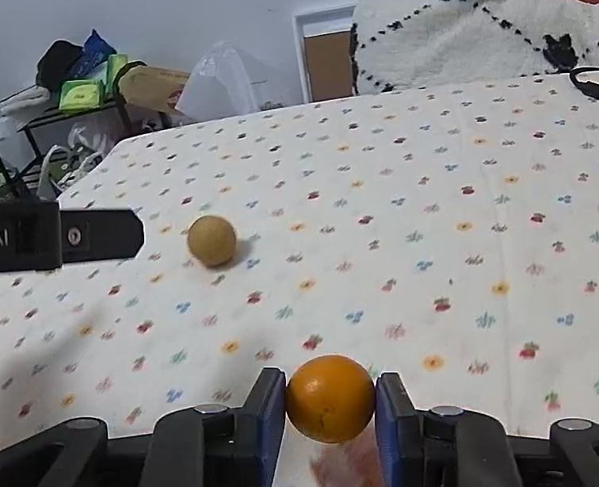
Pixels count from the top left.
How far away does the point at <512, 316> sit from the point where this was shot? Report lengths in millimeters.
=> Its depth is about 226 mm.
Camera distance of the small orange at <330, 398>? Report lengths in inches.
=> Somewhere near 4.9 in.
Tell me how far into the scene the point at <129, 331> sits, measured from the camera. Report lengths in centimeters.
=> Around 28.5 cm.
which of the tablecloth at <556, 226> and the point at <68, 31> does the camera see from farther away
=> The farther one is the point at <68, 31>.
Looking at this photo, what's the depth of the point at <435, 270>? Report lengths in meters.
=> Estimated at 0.261 m.
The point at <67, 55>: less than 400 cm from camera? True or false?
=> True.
